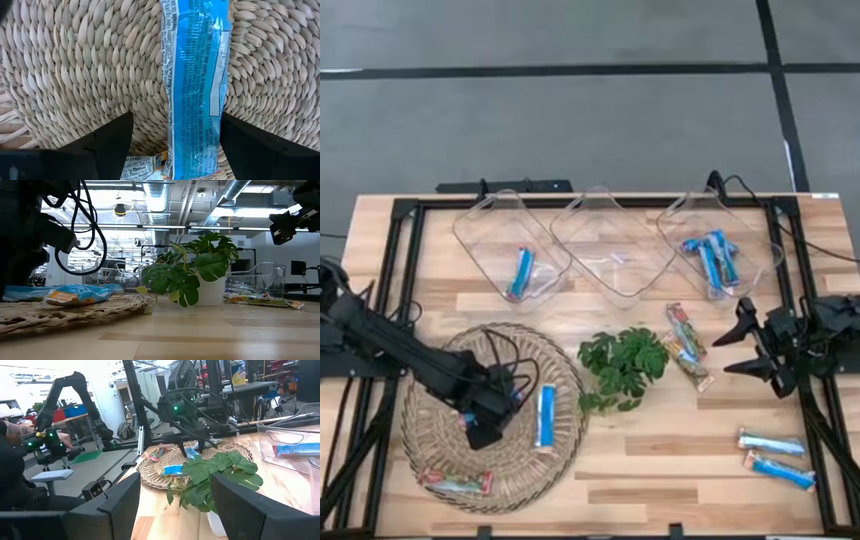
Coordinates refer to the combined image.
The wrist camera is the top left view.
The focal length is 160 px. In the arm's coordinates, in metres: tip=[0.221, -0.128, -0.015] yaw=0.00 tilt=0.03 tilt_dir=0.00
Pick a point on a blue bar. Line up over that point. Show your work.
Blue bar: pixel (174, 124)
Where the gripper would land: (176, 120)
Gap right in the picture: about -0.003 m
Gap up in the picture: about 0.009 m (measured parallel to the ground, though from here the point appears below the landing spot)
Picture right, in the arm's axes = (cos(yaw), sin(yaw)) = (cos(0.00), sin(0.00)) = (1.000, 0.000)
Picture up, in the arm's axes = (-sin(yaw), cos(yaw)) = (0.000, 1.000)
Move = gap right * picture right + gap up * picture up = -0.003 * (1.000, 0.000) + 0.009 * (0.000, 1.000) = (-0.003, 0.009) m
Target = tip + move = (0.221, -0.128) + (-0.003, 0.009) = (0.218, -0.119) m
Distance to move = sqrt((-0.003)^2 + 0.009^2) = 0.009 m
Lined up before moving (within 0.02 m)? 0.009 < 0.02, so yes
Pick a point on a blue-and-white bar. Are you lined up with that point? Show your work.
Blue-and-white bar: pixel (194, 59)
Where the gripper would land: (176, 120)
Gap right in the picture: about 0.006 m
Gap up in the picture: about 0.043 m
Picture right, in the arm's axes = (cos(yaw), sin(yaw)) = (cos(0.00), sin(0.00)) = (1.000, 0.000)
Picture up, in the arm's axes = (-sin(yaw), cos(yaw)) = (0.000, 1.000)
Move = gap right * picture right + gap up * picture up = 0.006 * (1.000, 0.000) + 0.043 * (0.000, 1.000) = (0.006, 0.043) m
Target = tip + move = (0.221, -0.128) + (0.006, 0.043) = (0.227, -0.085) m
Distance to move = sqrt(0.006^2 + 0.043^2) = 0.043 m
Lined up (within 0.02 m)? 0.043 >= 0.02, so no
